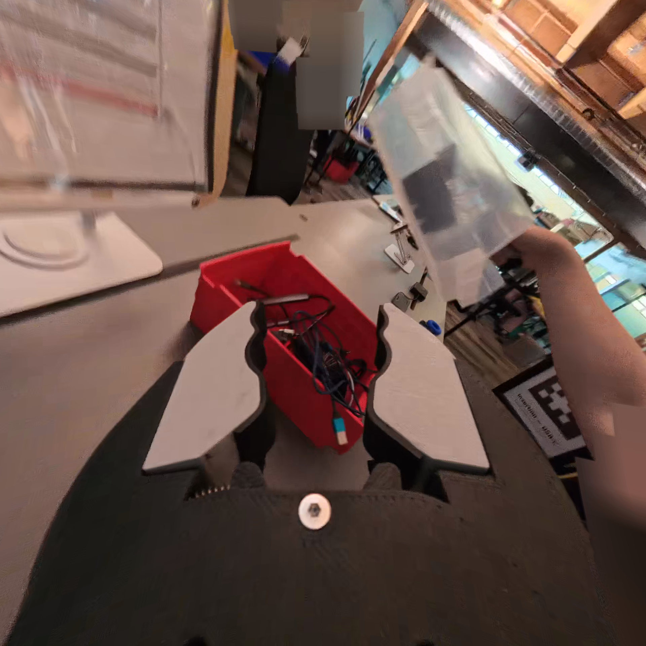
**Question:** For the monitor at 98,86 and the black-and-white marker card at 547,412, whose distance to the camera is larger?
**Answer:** The black-and-white marker card.

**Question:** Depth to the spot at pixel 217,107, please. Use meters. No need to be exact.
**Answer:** 0.33 m.

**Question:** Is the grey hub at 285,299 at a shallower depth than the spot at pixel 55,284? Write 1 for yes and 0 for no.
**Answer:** 0

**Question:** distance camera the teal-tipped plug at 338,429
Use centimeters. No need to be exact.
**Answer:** 30 cm.

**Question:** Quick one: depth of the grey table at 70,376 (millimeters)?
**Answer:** 270 mm.

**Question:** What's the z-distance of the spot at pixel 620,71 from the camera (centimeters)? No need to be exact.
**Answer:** 379 cm.

